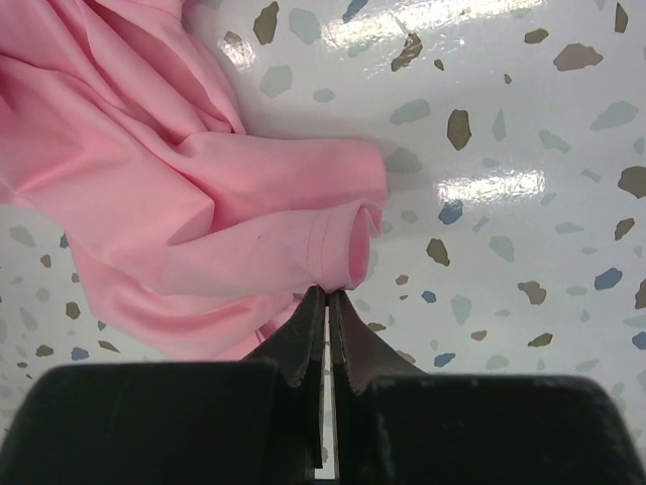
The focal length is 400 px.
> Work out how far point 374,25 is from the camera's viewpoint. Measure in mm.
approx. 196 mm
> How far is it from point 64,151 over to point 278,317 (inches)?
approx. 6.0 in
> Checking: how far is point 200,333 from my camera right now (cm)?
approx. 24.4 cm
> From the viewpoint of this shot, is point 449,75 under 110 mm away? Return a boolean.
false
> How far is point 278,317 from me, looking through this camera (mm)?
approx. 252 mm
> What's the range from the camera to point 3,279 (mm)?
approx. 297 mm
